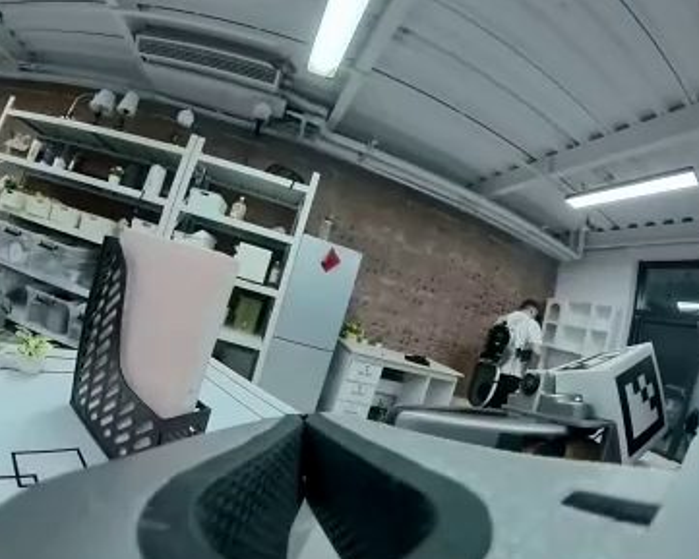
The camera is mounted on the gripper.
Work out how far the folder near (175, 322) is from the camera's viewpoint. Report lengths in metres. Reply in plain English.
Close to 0.32 m.
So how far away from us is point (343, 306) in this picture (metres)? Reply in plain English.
Estimated at 2.43 m.
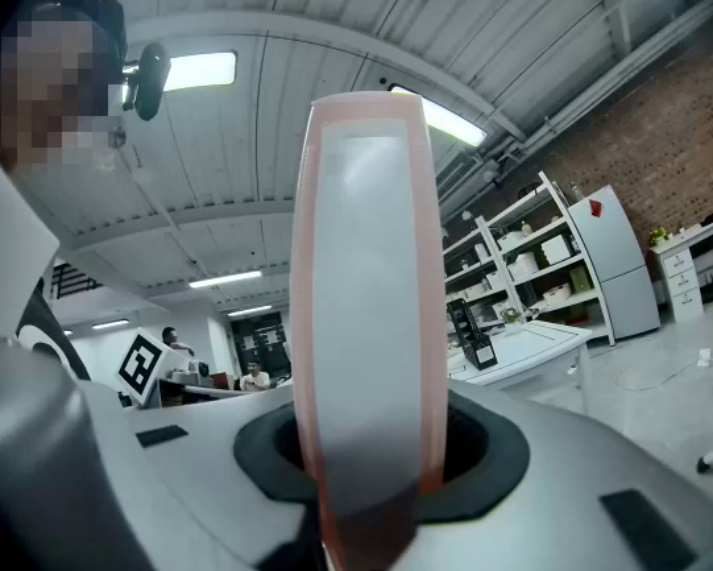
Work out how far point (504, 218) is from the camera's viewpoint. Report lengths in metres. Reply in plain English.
Close to 2.17 m.
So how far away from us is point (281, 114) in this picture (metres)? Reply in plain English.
Estimated at 1.40 m.
